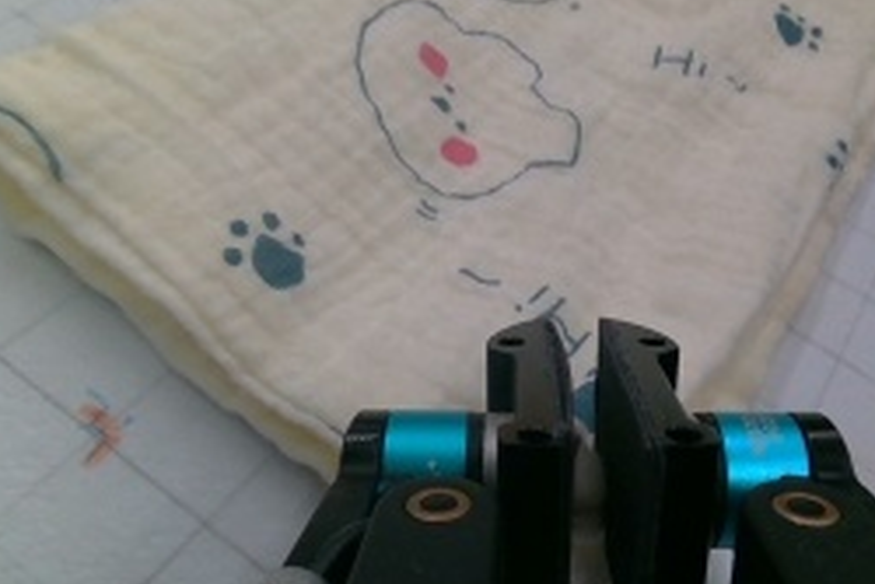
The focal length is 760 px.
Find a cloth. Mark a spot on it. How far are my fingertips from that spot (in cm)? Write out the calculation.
Where the fingertips would meet: at (566, 400), depth: about 11.4 cm
Cloth: at (411, 138), depth: about 16.1 cm
Ahead = object depth - fingertip depth = 16.1 - 11.4 = 4.7 cm
Right of the fingertips: about -2.9 cm
Down from the fingertips: about -5.2 cm
Distance = sqrt(ahead^2 + right^2 + down^2) = sqrt(4.7^2 + (-2.9)^2 + (-5.2)^2) = 7.6 cm
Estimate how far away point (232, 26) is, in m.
0.154
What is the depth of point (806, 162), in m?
0.185
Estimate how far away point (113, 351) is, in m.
0.129
